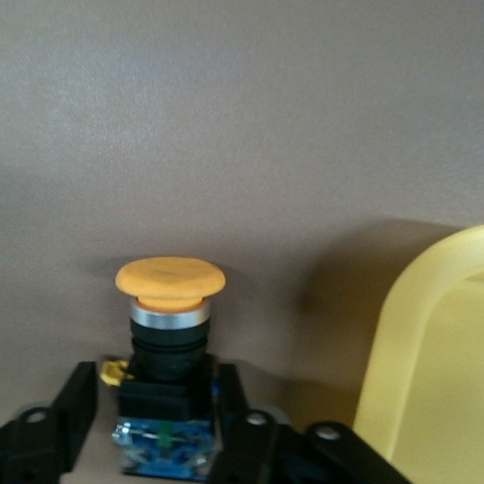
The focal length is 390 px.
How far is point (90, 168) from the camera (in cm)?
15.8
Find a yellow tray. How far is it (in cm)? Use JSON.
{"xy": [432, 402], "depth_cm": 15.7}
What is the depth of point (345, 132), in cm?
14.6
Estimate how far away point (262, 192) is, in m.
0.152
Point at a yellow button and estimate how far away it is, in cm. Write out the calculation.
Location: (167, 284)
Endpoints: (116, 284), (224, 284)
Apparent size = 224 − 116 = 108 px
Actual size ≈ 3.8 cm
Distance = focal length × actual size / apparent size = 390 × 3.8 / 108 = 13.7 cm
